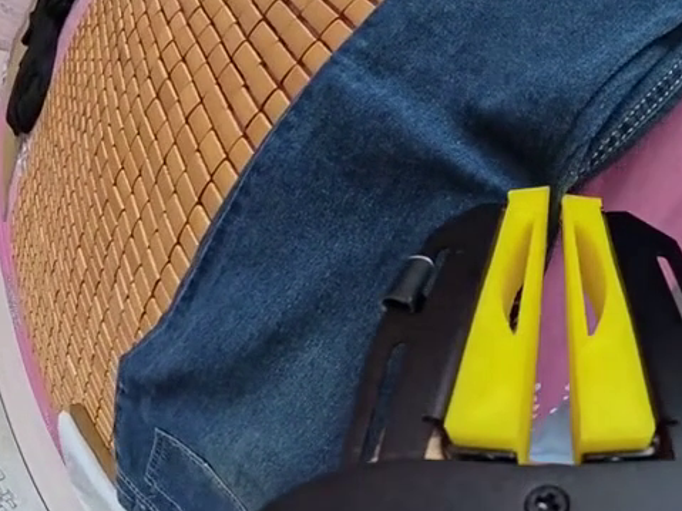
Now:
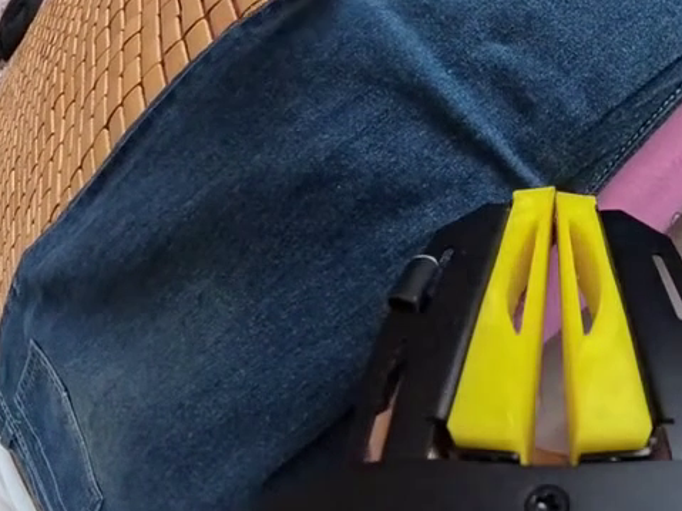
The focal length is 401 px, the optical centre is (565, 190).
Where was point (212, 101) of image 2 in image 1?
[331, 176]
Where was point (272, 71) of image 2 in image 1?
[387, 145]
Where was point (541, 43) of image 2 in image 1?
[621, 99]
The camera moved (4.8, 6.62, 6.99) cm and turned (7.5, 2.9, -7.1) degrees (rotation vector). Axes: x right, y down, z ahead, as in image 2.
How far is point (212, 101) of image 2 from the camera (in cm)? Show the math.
Match in image 1: (331, 176)
Lens distortion: too large to triangulate
Estimated depth ≈ 21.8 cm
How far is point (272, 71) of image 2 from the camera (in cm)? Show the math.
Match in image 1: (387, 145)
Lens distortion: too large to triangulate
Estimated depth ≈ 22.6 cm
